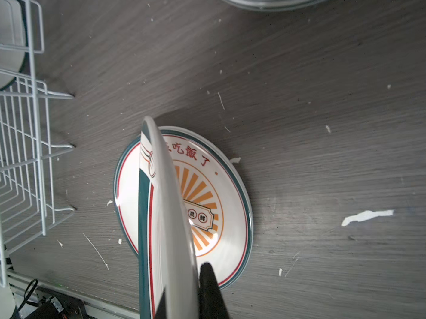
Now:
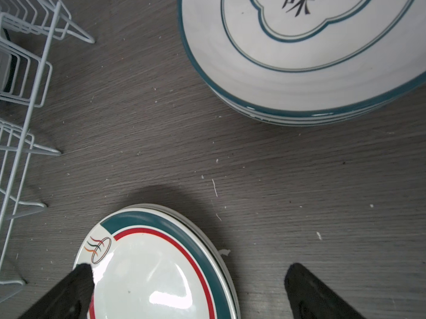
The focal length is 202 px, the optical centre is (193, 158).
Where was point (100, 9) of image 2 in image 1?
out of view
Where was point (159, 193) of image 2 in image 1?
[170, 117]
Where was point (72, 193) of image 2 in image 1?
[95, 131]
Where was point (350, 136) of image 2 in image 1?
[370, 8]
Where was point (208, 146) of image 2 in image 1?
[210, 58]
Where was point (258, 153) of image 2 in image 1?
[262, 54]
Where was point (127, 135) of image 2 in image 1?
[130, 64]
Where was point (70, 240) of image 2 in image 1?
[103, 172]
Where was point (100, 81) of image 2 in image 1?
[94, 10]
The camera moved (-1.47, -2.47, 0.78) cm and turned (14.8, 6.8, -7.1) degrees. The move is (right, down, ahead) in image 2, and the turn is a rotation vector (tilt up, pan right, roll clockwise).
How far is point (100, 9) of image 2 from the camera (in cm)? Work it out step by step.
Match in image 1: out of view, so can't triangulate
Depth by eye ≈ 27.3 cm
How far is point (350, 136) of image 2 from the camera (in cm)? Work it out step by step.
Match in image 1: (370, 8)
Lens distortion: small, but non-square pixels can throw off triangulation
Depth by eye ≈ 15.9 cm
